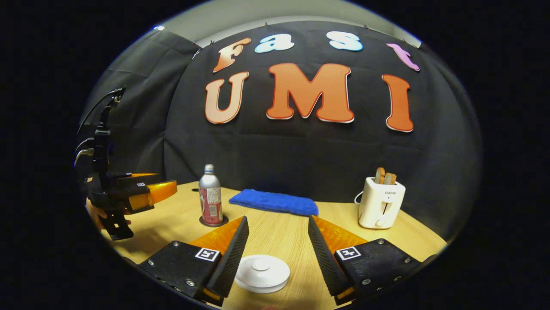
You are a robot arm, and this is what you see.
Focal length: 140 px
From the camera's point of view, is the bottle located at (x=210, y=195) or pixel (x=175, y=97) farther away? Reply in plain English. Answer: Pixel (x=175, y=97), I'd say.
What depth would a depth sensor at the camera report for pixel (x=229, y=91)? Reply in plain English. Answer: The camera is 588mm from pixel (x=229, y=91).
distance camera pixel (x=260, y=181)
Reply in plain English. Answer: Approximately 612mm.
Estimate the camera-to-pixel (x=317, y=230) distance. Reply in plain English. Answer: The depth is 107mm.
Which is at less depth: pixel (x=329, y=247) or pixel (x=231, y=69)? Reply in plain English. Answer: Pixel (x=329, y=247) is closer.
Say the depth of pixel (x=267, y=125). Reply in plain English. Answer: 556mm, roughly.
